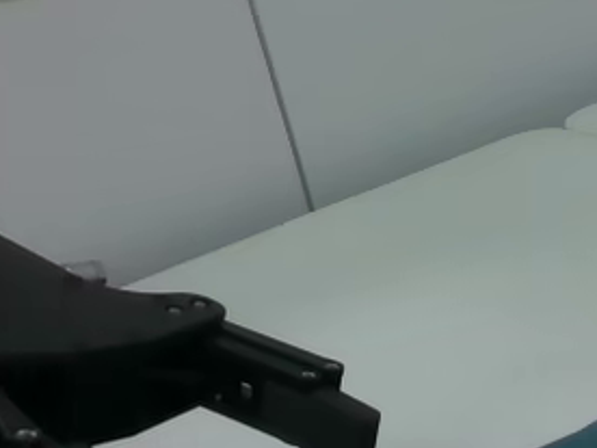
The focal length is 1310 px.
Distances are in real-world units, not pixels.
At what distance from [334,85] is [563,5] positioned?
0.18 meters

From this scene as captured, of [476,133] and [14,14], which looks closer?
[14,14]

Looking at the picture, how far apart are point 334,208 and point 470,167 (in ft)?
0.31

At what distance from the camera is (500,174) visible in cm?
82.9

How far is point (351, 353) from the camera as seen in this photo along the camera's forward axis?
0.64m

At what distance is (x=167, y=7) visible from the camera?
850 mm

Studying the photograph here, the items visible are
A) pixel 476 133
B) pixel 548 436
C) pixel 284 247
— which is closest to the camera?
pixel 548 436

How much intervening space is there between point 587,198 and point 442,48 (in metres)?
0.21

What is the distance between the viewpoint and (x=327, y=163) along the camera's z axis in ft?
2.99

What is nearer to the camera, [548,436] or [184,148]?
[548,436]

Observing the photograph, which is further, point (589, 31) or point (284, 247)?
point (589, 31)

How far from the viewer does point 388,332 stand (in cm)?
65.2

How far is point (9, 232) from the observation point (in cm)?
85.4

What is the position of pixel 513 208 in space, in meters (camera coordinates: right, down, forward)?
(0.126, -0.009, 0.763)

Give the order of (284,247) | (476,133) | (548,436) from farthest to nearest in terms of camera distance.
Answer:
(476,133)
(284,247)
(548,436)

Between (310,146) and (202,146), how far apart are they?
7.6cm

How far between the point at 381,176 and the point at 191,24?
17.4 cm

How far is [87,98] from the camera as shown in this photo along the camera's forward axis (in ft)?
2.79

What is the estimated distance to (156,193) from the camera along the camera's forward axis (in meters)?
0.88

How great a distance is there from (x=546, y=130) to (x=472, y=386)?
13.93 inches

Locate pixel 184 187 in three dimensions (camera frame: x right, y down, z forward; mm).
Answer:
(-76, -25, 885)

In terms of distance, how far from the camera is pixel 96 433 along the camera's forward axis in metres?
0.34

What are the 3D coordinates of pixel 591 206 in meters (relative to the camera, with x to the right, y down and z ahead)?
(0.165, -0.010, 0.730)
